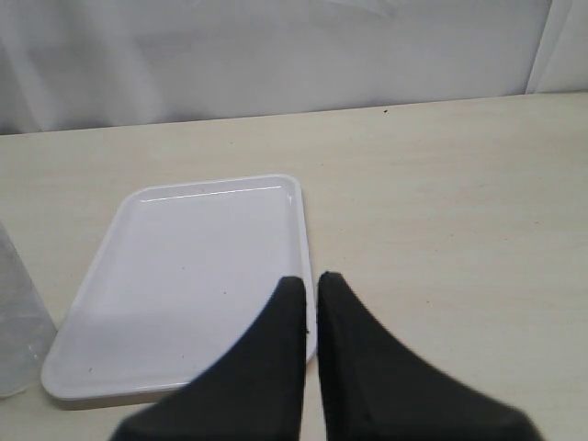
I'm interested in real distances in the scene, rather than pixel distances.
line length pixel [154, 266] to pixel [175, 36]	35 centimetres.
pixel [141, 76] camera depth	66 centimetres.
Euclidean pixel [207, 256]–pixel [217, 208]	8 centimetres.
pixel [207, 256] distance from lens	43 centimetres.
